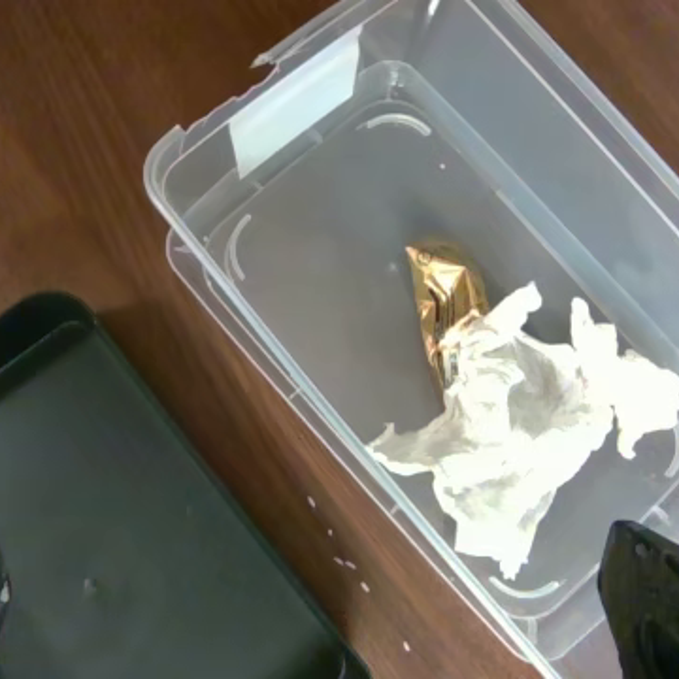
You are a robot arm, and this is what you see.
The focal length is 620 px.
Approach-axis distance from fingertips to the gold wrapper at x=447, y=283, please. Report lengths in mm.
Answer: About 242 mm.
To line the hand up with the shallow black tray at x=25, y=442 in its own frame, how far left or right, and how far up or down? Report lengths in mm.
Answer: 156 mm to the left, then 125 mm down.
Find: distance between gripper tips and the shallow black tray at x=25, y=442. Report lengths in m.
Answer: About 0.287 m.
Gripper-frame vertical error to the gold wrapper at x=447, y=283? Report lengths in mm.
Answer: 46 mm down.
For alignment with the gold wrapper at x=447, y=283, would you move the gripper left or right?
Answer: Right.
